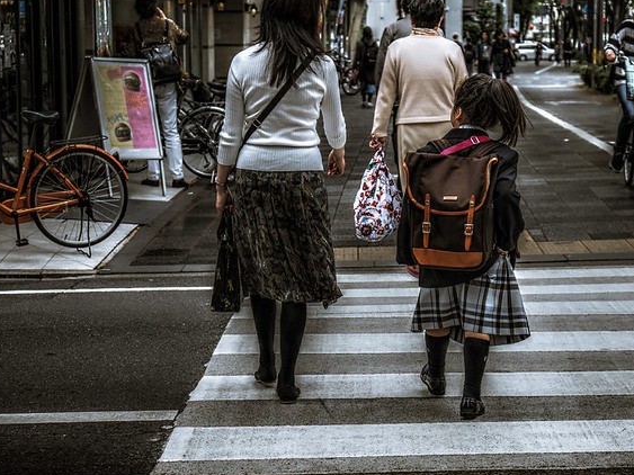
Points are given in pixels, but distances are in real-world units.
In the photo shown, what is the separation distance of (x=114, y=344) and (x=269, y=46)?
2.24 m

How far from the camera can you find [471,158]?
5250 mm

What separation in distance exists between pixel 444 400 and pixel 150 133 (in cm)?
831

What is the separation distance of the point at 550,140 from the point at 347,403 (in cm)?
1441

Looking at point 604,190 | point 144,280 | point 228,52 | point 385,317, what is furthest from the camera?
point 228,52

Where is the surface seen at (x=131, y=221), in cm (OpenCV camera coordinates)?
(-174, -15, 1187)

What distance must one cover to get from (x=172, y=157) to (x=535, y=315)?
7391mm

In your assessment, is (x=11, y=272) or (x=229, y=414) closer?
(x=229, y=414)

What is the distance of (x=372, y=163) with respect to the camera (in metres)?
7.44

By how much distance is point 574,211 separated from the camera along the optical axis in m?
11.9

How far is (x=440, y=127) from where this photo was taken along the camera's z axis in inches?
325

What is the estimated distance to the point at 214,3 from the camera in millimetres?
31888

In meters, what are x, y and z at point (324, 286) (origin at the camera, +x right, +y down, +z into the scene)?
(0.04, 0.22, 5.72)

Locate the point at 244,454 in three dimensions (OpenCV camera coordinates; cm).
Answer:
(-29, 88, 513)

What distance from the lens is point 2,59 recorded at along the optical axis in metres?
13.3

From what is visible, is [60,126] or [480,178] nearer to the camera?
[480,178]

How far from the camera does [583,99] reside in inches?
1261

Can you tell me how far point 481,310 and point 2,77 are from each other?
29.7 ft

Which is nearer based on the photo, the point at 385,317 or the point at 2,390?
the point at 2,390

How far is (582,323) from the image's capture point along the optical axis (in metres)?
7.35

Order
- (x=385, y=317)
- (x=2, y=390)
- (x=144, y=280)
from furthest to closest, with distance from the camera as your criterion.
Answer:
1. (x=144, y=280)
2. (x=385, y=317)
3. (x=2, y=390)

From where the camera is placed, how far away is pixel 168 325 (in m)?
7.55

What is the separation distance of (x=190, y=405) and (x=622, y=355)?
7.60 feet
